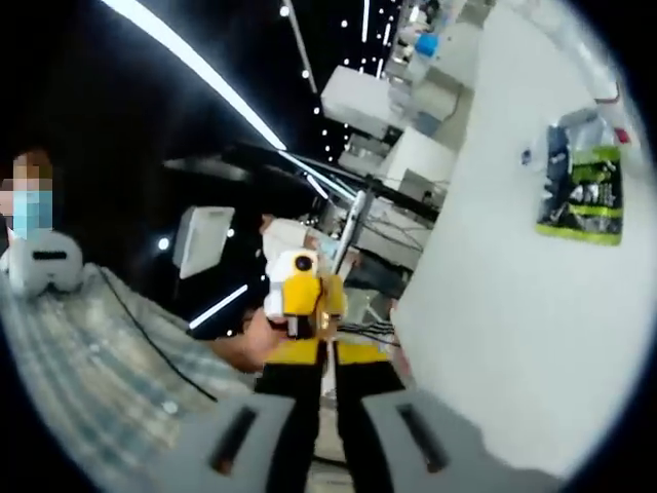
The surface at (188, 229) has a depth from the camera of 208.3 cm.
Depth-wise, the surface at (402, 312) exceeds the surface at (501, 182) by 17.9 cm.
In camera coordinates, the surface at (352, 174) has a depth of 69.3 cm.
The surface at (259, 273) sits 509.8 cm from the camera.
